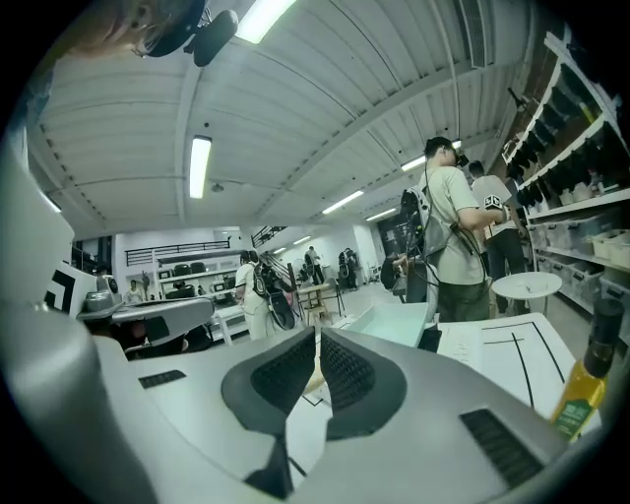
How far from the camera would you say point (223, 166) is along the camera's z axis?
212.3cm

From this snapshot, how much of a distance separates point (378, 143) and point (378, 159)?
585 millimetres

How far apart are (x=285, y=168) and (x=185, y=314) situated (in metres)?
3.126

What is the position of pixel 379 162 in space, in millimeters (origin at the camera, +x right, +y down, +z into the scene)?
(1494, -2114, 3050)

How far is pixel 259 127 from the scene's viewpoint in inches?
63.76

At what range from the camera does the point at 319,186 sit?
143.21 inches

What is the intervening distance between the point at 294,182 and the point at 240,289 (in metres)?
2.300

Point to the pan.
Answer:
(393, 323)

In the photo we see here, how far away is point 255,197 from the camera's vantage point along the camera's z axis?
339.0 cm

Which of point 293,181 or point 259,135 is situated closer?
point 259,135

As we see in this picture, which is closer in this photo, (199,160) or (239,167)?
(199,160)

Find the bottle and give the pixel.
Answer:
(581, 391)

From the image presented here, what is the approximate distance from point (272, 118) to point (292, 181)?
142.3 cm

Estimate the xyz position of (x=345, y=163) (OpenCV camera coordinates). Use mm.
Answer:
(623, -1916, 2914)

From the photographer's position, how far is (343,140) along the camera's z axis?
1984mm

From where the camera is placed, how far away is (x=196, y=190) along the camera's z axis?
1.889 meters

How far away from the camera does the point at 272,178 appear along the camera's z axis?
9.462 ft

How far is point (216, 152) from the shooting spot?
5.775 ft

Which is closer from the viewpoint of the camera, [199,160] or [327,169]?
[199,160]
